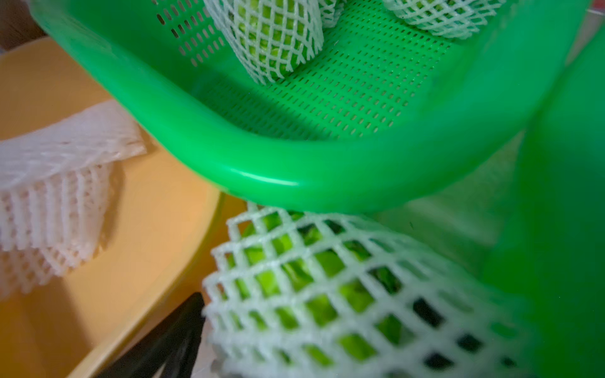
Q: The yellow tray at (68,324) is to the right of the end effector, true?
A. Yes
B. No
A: B
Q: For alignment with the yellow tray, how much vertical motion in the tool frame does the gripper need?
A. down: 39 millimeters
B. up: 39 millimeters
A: A
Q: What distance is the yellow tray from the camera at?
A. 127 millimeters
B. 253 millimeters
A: A
